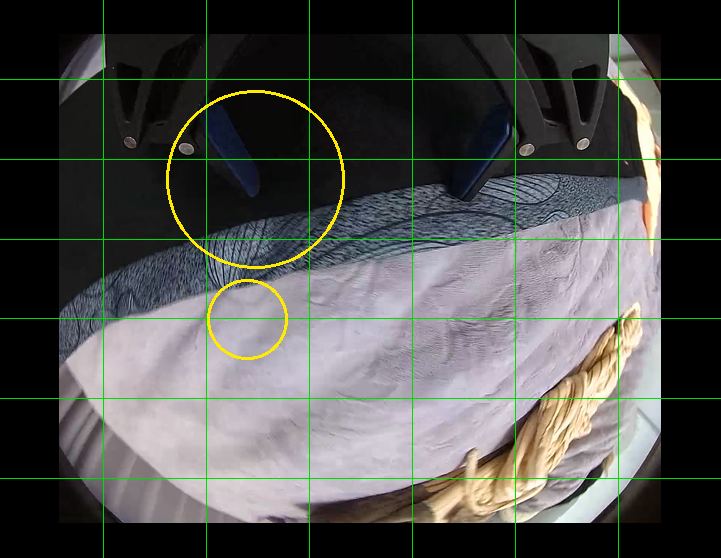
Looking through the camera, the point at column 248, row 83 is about 8.6 cm away.
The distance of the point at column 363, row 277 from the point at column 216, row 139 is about 9.6 cm.
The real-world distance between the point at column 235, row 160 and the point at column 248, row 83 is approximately 5.9 cm.
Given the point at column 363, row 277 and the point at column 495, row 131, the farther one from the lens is the point at column 363, row 277.
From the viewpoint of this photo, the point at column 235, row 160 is 7.9 cm away.
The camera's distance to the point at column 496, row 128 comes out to 6.0 cm.
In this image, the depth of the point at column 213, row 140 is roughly 6.1 cm.
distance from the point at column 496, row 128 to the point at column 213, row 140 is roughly 10.1 cm
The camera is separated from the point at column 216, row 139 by 6.3 cm.
